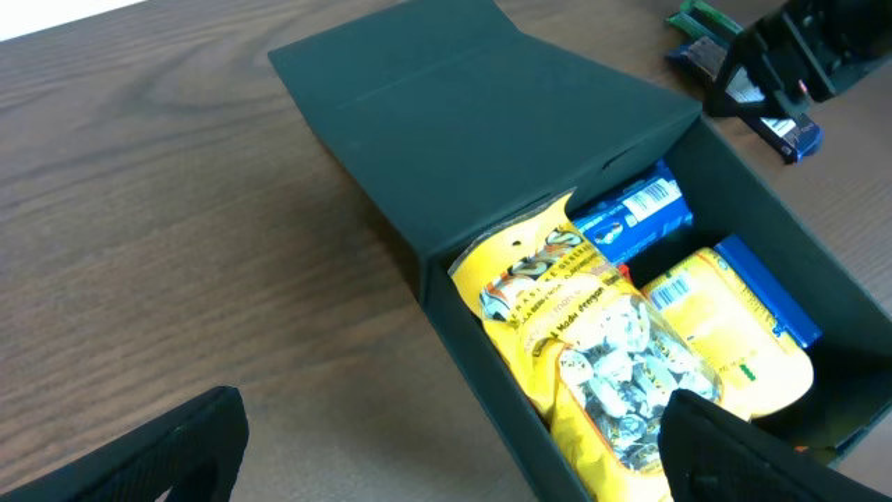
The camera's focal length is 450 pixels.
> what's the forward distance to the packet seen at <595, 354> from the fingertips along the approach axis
roughly 108 mm
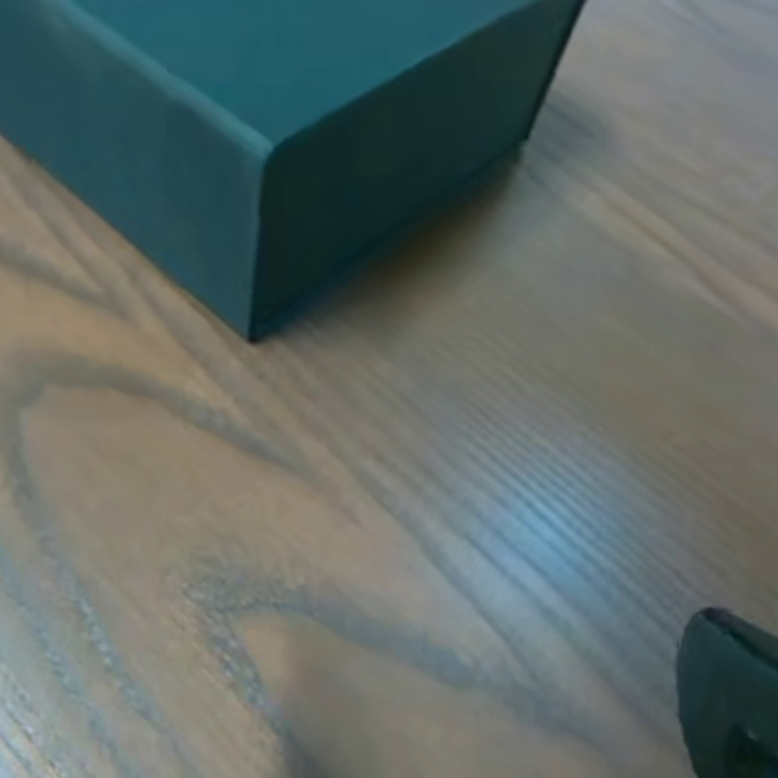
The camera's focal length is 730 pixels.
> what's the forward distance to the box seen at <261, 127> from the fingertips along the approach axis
roughly 132 mm
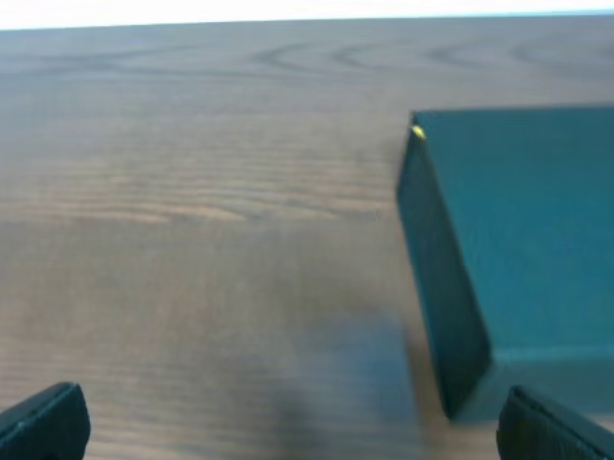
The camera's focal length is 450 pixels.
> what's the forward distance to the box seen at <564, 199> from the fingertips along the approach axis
roughly 160 mm
